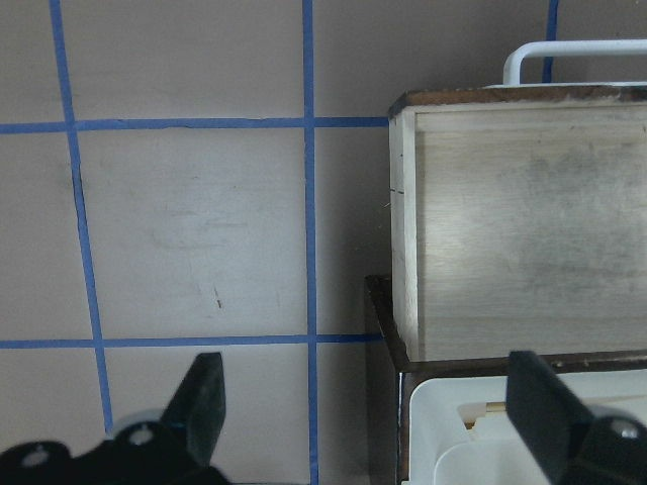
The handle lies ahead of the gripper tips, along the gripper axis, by 248mm.
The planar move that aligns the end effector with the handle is 211mm to the right and 143mm up.
